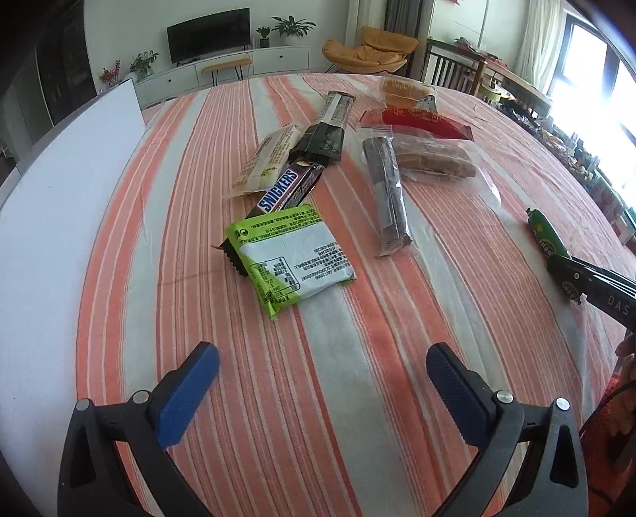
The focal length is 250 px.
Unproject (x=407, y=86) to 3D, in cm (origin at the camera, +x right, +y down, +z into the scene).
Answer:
(11.9, -25.9, 25.1)

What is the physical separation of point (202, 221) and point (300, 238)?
0.266 ft

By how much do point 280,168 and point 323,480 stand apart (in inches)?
7.39

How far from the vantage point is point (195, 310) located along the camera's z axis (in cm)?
12.1

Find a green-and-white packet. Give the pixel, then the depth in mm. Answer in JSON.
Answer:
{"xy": [292, 259], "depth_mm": 121}

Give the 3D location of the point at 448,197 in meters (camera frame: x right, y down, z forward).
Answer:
(0.110, -0.065, 0.185)

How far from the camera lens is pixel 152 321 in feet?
0.378

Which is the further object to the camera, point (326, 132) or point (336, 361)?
point (326, 132)

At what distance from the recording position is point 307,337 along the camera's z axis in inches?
4.64

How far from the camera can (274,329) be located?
0.391 ft

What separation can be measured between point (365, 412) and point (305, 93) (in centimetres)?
41.6

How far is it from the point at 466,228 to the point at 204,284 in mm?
190

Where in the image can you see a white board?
[48, 247]

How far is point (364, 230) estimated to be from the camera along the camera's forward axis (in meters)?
0.157

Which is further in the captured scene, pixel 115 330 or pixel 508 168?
pixel 508 168

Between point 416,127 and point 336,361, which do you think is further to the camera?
point 416,127

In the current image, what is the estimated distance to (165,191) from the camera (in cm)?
17.6

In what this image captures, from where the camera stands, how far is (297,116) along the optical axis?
0.842 ft

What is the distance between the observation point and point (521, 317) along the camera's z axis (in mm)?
126
